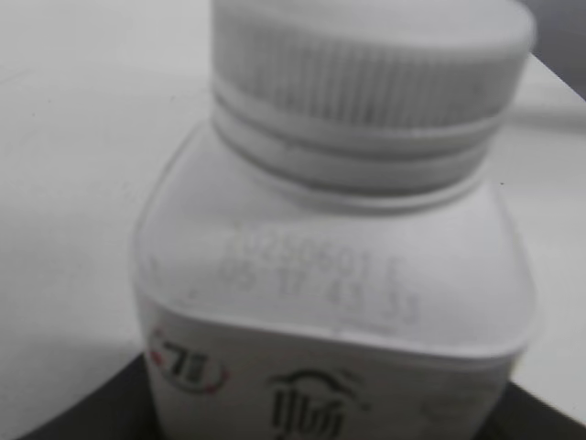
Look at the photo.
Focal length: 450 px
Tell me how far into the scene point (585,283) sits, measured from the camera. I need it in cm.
19.2 cm.
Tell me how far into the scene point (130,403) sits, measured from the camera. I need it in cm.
7.5 cm.
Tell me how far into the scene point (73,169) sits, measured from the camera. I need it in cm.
22.4 cm.
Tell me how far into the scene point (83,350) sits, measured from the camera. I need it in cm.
14.4 cm.
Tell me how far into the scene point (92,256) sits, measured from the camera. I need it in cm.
17.8 cm.
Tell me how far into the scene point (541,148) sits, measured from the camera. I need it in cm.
28.9 cm.
